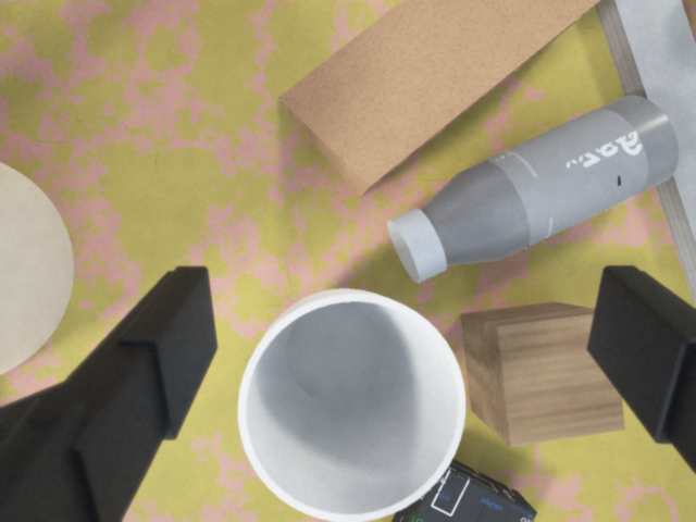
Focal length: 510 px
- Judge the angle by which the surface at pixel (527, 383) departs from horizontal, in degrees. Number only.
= 0
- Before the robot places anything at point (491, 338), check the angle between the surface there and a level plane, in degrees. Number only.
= 90
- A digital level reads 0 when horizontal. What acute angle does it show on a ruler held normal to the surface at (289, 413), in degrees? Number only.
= 7
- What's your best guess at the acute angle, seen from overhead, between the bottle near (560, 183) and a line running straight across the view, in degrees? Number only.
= 25
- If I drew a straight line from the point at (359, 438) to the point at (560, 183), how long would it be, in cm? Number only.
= 13
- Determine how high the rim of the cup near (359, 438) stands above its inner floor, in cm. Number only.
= 9
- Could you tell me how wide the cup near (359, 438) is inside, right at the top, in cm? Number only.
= 6
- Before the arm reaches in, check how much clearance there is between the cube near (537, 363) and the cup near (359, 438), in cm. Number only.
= 3
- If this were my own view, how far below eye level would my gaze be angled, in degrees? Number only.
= 85
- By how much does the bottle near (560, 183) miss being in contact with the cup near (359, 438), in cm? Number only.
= 2
